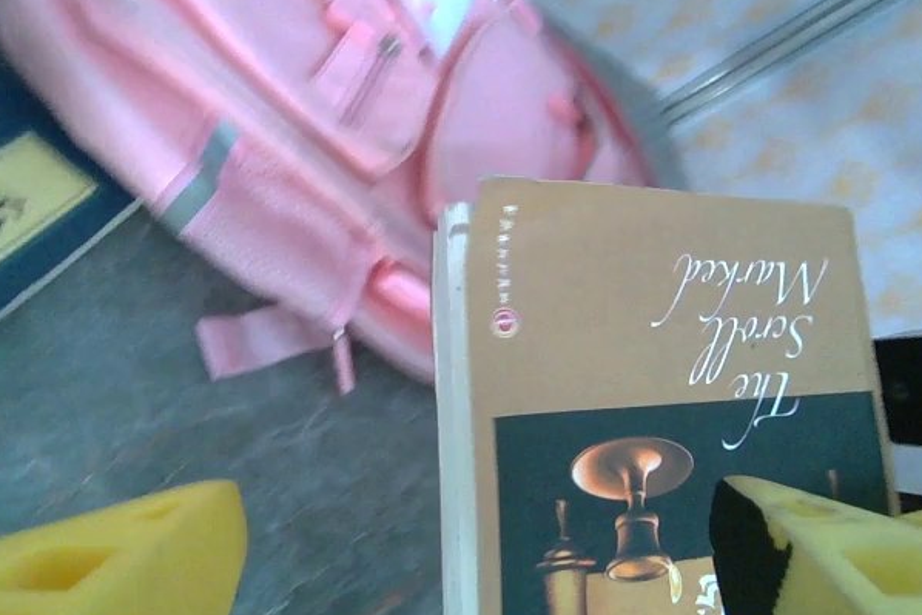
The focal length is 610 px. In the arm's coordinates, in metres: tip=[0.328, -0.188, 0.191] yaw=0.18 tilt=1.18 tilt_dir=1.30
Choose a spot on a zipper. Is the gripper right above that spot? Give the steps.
Zipper: pixel (387, 50)
Going straight down, the gripper lands at: (99, 580)
Error right in the picture ≈ 0.052 m
Error up in the picture ≈ 0.259 m
Picture right, in the arm's axes = (cos(yaw), sin(yaw)) = (cos(0.18), sin(0.18)) = (0.984, 0.179)
Picture up, in the arm's axes = (-sin(yaw), cos(yaw)) = (-0.179, 0.984)
Move = error right × picture right + error up × picture up = 0.052 × (0.984, 0.179) + 0.259 × (-0.179, 0.984) = (0.005, 0.264) m
Target = tip + move = (0.328, -0.188) + (0.005, 0.264) = (0.333, 0.076) m
Distance to move = √(0.005² + 0.264²) = 0.264 m
Lined up (within 0.02 m)? 0.264 ≥ 0.02, so no
